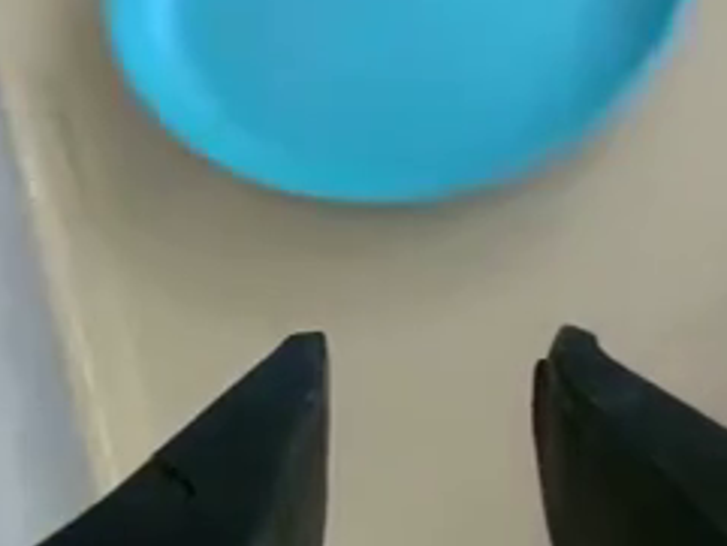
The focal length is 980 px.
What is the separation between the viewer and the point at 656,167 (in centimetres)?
39.4

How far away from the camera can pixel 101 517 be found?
0.218 ft

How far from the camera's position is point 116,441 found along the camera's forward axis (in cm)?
37.2

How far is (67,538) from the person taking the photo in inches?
2.53

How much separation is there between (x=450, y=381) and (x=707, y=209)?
0.122m

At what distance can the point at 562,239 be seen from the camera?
387 millimetres

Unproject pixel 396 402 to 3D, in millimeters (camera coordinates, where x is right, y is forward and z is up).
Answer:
(12, 372, -48)

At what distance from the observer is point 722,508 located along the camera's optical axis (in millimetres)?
68

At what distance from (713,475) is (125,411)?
33.2 centimetres

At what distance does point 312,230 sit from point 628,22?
156 mm

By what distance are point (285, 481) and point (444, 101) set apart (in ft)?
1.152

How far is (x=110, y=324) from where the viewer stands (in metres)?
0.398

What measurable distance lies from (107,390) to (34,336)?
0.156 ft

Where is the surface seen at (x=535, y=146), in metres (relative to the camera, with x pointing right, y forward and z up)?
(0.068, 0.389, 0.051)

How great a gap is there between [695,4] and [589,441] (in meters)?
0.377

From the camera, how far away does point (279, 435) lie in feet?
0.260

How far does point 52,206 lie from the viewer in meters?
0.411

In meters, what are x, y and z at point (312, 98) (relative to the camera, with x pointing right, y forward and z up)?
(-0.022, 0.419, 0.075)
